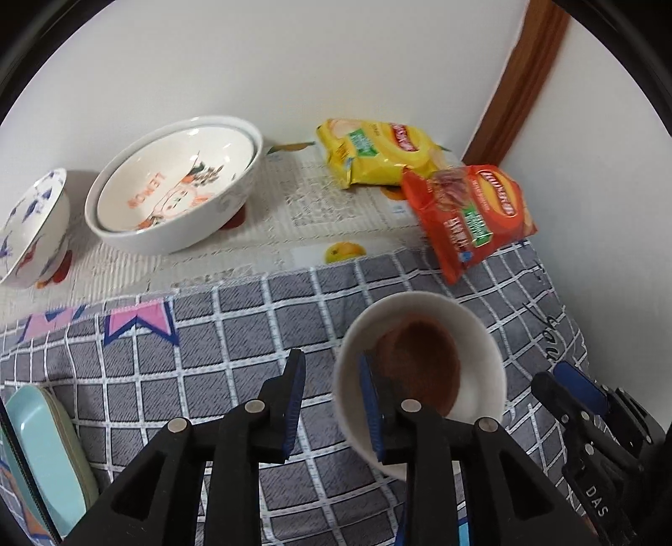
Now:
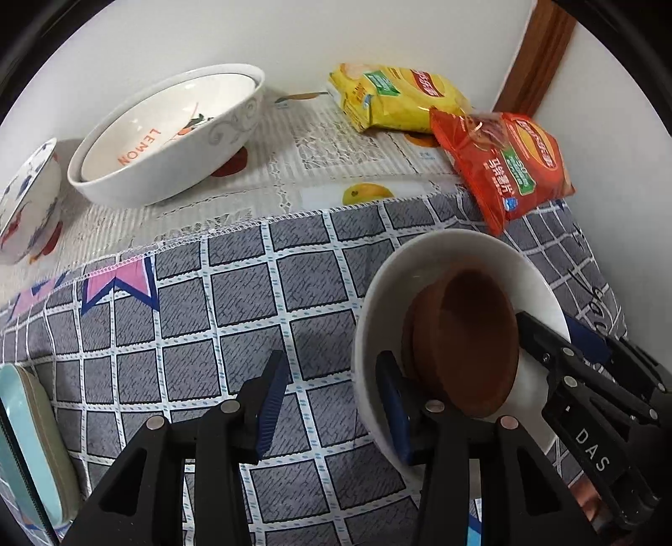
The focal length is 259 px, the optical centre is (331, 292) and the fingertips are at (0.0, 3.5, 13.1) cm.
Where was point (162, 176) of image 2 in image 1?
[180, 236]
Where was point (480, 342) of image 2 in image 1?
[427, 372]
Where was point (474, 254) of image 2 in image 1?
[425, 308]
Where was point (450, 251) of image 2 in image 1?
[406, 308]
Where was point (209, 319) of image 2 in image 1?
[222, 355]
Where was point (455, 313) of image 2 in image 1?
[409, 351]
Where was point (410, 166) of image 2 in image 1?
[383, 222]
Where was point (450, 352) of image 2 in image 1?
[403, 380]
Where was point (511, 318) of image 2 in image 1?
[454, 356]
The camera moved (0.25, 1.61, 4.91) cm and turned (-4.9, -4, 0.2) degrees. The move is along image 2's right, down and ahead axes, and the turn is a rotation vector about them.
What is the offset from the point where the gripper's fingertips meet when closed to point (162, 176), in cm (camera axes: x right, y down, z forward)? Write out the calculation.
Same point in image 1: (180, 236)
Lens distortion: too large to triangulate
Estimated depth ≈ 13.0 cm
Right of the camera ≈ -11.0 cm
Down from the camera ≈ -7.6 cm
Offset = (right, down, depth) − fingertips = (-11.0, -7.6, 13.0) − (0.0, 3.5, 13.1) = (-11.0, -11.1, -0.1) cm
If I closed now, would that point be between the fingertips? no
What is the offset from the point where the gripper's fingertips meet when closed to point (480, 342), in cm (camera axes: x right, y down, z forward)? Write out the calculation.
Same point in image 1: (427, 372)
Lens distortion: too large to triangulate
Estimated depth ≈ 11.2 cm
Right of the camera ≈ 7.4 cm
Down from the camera ≈ 2.5 cm
Offset = (right, down, depth) − fingertips = (7.4, 2.5, 11.2) − (0.0, 3.5, 13.1) = (7.4, -1.0, -1.9) cm
If I closed now, would that point be between the fingertips? no
